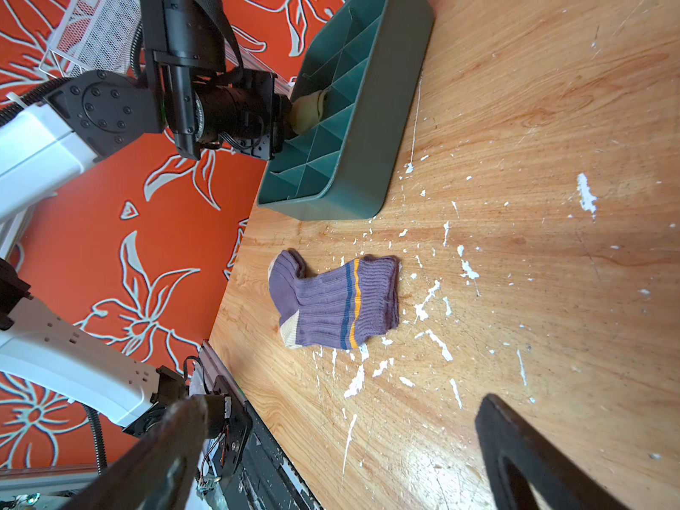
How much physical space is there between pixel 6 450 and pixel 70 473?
0.398ft

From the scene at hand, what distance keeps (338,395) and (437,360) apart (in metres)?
0.130

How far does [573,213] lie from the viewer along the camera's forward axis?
18.9cm

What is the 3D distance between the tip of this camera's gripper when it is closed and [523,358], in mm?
153

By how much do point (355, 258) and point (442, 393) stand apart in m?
0.178

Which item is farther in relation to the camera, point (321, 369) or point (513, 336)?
point (321, 369)

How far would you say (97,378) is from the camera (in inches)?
14.19

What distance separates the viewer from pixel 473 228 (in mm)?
244

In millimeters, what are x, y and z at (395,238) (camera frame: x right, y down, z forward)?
(61, -17, 314)

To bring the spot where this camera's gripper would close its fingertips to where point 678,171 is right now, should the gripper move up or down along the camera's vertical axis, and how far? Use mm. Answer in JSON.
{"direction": "up", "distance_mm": 91}

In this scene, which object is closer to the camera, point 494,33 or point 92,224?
point 494,33

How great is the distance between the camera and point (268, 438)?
40.1 centimetres

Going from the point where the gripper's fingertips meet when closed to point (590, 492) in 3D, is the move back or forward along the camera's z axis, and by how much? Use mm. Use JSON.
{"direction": "back", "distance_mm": 37}

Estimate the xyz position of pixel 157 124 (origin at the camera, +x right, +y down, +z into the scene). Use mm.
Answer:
(-172, -115, 267)

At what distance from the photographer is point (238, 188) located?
816mm

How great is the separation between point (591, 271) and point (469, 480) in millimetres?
149

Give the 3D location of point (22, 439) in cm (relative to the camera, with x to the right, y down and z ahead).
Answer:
(-63.6, 34.6, 58.5)

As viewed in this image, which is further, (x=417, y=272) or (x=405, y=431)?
(x=417, y=272)

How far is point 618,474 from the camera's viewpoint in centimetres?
14.4

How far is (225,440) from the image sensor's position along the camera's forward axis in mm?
472

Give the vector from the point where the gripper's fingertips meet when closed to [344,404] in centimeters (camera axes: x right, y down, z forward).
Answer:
(0.6, 9.8, 20.7)

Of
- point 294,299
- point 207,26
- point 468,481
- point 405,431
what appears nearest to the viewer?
point 468,481

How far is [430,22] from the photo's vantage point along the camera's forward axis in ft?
1.203

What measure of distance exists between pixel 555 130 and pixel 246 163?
76.8cm

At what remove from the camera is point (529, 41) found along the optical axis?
0.253 metres

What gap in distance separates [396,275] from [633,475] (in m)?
0.196

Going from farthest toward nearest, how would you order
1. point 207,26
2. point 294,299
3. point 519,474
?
point 294,299, point 207,26, point 519,474
